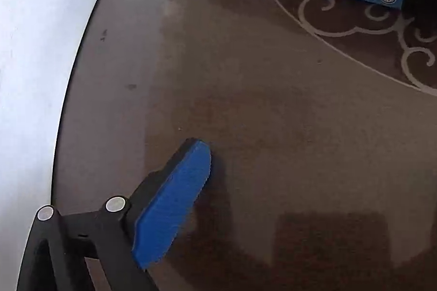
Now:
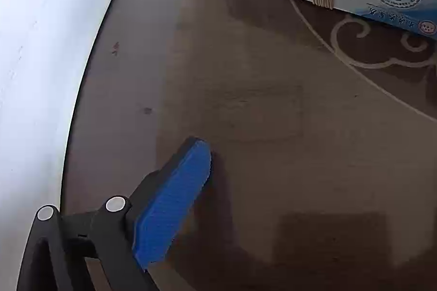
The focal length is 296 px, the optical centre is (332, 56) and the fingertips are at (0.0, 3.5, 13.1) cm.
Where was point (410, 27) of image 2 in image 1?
out of view
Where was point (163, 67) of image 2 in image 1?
[149, 51]
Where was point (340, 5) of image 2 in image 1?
out of view
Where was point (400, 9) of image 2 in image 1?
out of view
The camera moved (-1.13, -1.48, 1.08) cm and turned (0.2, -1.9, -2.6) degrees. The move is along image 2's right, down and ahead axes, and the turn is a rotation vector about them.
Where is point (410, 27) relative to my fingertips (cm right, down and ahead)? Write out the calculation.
Match in image 1: out of view, so can't triangulate
Depth by eye ~ 14.4 cm
Right of the camera = (x - centre x) * depth / focal length = (410 - 332) * 14.4 / 296 = 3.8 cm
Down from the camera = (y - centre y) * depth / focal length = (27 - 56) * 14.4 / 296 = -1.4 cm
From the fingertips = (right, down, depth) - fingertips = (3.8, -1.4, 14.4) - (0.0, 3.5, 13.1) = (3.8, -4.9, 1.3) cm
Would the fingertips close on that exact spot? no
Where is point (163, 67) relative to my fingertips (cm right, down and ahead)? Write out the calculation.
Match in image 1: (149, 51)
Lens distortion: too large to triangulate
Depth by eye ~ 13.8 cm
Right of the camera ~ -9.0 cm
Down from the camera ~ 0.6 cm
From the fingertips = (right, down, depth) - fingertips = (-9.0, 0.6, 13.8) - (0.0, 3.5, 13.1) = (-9.0, -2.9, 0.7) cm
Would the fingertips close on that exact spot? no
